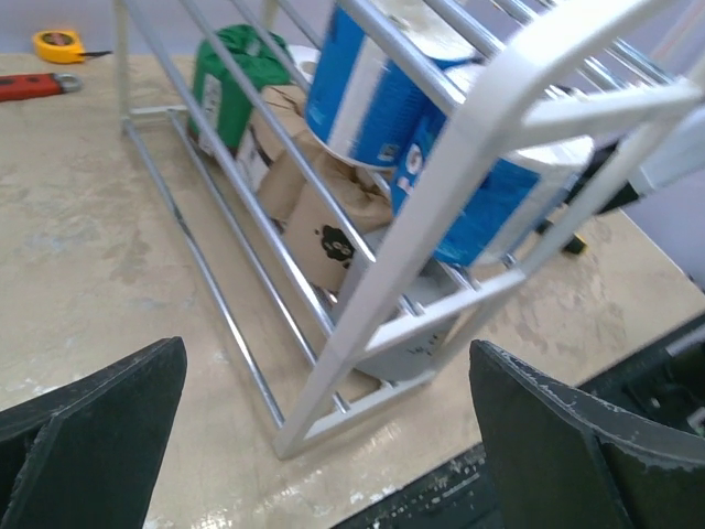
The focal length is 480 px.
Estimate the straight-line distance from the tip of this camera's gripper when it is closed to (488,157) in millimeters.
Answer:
85

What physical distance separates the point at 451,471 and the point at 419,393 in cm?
8.1

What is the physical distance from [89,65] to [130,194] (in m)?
0.256

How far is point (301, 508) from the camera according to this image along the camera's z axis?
0.399 meters

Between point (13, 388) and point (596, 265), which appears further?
point (596, 265)

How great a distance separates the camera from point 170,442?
399mm

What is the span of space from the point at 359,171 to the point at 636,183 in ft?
0.944

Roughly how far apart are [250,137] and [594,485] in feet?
1.647

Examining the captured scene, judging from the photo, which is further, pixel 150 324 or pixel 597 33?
pixel 150 324

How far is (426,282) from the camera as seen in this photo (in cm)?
34.8

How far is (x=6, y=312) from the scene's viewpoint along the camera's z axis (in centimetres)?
42.1

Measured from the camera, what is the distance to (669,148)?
0.461m

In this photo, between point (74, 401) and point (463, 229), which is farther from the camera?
point (463, 229)

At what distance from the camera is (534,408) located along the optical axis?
94 mm

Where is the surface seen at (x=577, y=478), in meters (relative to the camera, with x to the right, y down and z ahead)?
(0.037, 0.035, 0.077)

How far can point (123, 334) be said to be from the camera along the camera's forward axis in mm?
442

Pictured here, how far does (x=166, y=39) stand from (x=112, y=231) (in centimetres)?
39.1

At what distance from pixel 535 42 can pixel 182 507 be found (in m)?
0.394

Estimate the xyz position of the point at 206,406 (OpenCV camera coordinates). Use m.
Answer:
(-0.132, 0.128, 0.426)

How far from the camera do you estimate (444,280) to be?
35.4 cm

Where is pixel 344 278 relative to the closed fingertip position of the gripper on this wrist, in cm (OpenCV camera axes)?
(-0.1, -1.1, 34.6)

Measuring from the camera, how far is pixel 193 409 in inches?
16.56

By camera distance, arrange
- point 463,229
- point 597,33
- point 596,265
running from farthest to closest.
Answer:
point 596,265 > point 463,229 > point 597,33

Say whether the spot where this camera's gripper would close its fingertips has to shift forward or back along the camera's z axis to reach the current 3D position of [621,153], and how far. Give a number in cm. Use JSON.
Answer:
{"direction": "forward", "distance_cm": 13.8}

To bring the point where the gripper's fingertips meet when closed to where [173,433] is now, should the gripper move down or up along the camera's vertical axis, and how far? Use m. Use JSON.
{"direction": "down", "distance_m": 0.120}

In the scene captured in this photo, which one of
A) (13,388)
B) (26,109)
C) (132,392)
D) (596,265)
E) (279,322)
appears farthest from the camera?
(596,265)

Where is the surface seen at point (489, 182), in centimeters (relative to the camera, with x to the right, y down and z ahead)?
(8.4, -5.0, 29.1)
